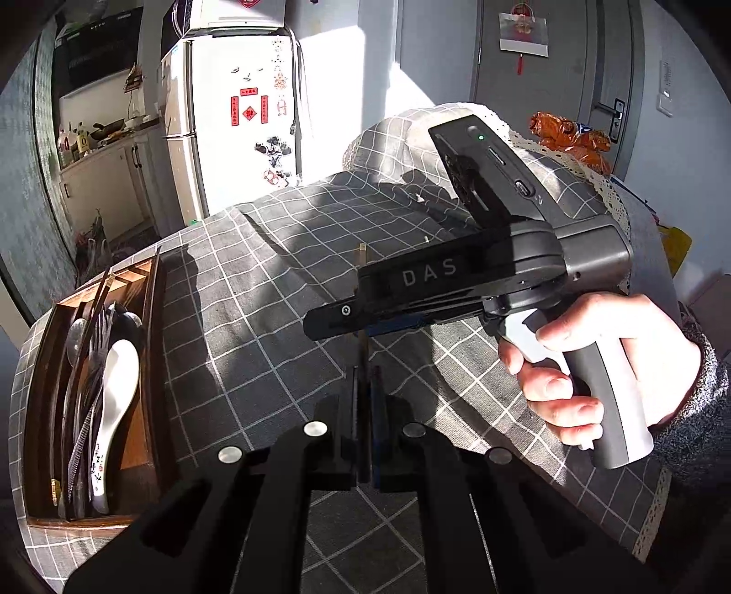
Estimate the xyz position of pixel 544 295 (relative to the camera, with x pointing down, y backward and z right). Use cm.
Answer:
(-0.3, -9.6, 7.3)

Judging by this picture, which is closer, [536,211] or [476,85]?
[536,211]

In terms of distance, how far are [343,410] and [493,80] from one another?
5.230 ft

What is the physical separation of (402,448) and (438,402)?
109 mm

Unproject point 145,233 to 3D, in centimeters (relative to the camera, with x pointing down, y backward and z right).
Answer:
(-47.6, -147.3, -150.2)

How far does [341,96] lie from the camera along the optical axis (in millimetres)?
699

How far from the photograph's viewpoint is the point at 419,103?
86.2 cm

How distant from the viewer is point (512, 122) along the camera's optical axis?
1019 millimetres

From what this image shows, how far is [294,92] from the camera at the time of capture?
72.5cm

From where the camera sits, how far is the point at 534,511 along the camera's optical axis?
4.4cm

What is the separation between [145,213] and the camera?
1468mm

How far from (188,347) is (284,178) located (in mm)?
865

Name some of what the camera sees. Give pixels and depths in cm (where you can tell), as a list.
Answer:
- grey checked cloth (256,320): 22.7 cm
- dark wooden chopstick (363,350): 13.9 cm
- fridge (238,119): 65.0 cm
- white spoon (114,389)
- wooden utensil tray (158,347): 18.5 cm

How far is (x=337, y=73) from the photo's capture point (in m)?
0.652

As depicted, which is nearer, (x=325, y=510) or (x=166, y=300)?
(x=325, y=510)

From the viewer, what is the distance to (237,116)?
0.642 metres

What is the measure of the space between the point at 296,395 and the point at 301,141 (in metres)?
0.955

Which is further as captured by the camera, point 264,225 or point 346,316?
point 264,225
